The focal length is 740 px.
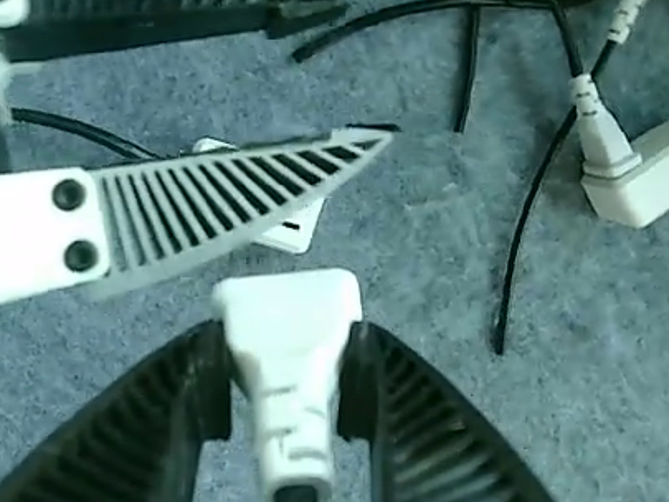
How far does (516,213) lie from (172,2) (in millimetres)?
196

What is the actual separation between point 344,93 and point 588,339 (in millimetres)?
137

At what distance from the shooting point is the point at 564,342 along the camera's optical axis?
30.0 centimetres

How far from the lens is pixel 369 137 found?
133 mm

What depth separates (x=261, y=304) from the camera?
0.125 metres

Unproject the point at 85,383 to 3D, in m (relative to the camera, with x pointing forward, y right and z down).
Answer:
(0.271, -0.091, 0.048)

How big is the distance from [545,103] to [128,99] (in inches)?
6.23

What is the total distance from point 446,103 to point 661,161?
7.8 cm

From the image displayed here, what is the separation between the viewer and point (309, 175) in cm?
12.9

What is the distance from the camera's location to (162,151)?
0.267 m

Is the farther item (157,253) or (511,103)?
(511,103)

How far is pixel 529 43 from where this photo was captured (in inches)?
11.27

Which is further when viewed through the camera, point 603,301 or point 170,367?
point 603,301

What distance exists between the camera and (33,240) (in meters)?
0.110

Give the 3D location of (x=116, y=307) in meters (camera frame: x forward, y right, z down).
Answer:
(0.270, -0.079, 0.021)

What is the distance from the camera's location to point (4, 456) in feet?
0.882

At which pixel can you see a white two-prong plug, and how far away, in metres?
[286,392], 0.116 metres

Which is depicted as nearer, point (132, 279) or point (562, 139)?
point (132, 279)
